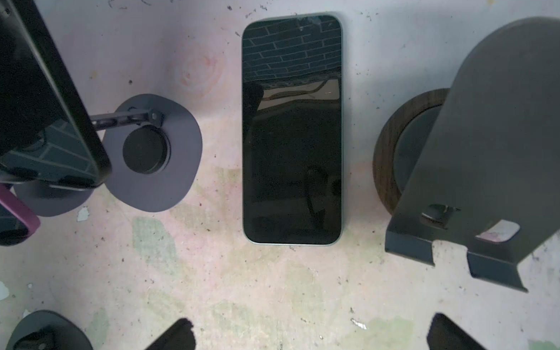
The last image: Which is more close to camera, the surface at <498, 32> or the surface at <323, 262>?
The surface at <498, 32>
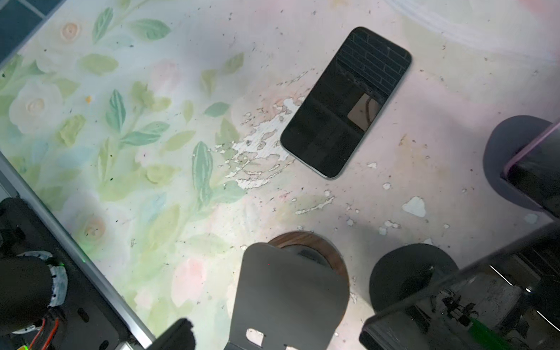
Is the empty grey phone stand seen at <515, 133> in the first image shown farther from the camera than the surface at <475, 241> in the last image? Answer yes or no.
No
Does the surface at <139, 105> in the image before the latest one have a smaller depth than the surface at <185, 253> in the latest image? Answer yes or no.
Yes
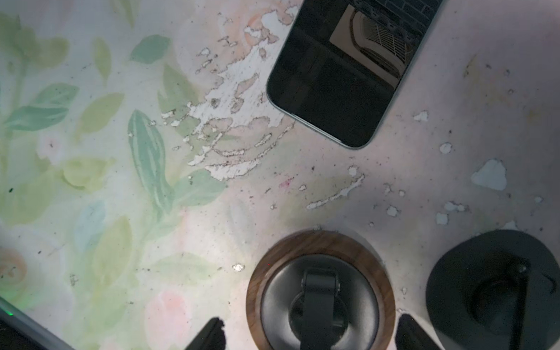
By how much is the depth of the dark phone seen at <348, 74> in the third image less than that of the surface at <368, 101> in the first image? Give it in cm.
2.6 cm
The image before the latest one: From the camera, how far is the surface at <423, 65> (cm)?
24.4 cm
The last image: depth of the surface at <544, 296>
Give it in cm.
11.1 cm
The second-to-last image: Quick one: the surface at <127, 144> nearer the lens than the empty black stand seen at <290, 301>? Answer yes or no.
No
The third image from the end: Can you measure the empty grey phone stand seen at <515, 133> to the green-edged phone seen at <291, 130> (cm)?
12.0 cm
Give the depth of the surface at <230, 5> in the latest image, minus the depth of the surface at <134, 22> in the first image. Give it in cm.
-5.3 cm
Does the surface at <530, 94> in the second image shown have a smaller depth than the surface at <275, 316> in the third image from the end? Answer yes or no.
No
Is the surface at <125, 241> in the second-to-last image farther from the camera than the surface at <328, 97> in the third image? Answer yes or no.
Yes
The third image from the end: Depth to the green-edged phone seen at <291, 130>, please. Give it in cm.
17.1 cm
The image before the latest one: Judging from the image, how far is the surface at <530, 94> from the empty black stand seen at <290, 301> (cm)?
29.1 cm
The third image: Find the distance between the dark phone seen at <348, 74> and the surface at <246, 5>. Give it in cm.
7.5 cm
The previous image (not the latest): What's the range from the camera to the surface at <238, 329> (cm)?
17.4 cm
